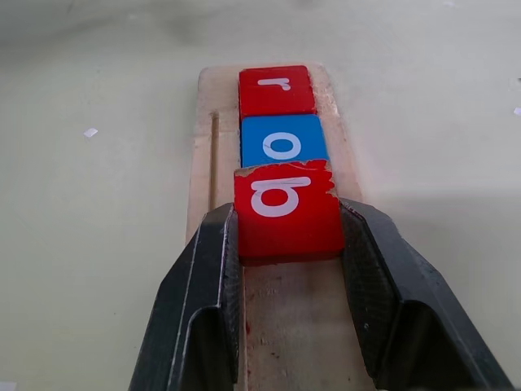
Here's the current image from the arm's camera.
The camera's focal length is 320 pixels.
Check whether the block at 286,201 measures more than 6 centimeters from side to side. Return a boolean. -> False
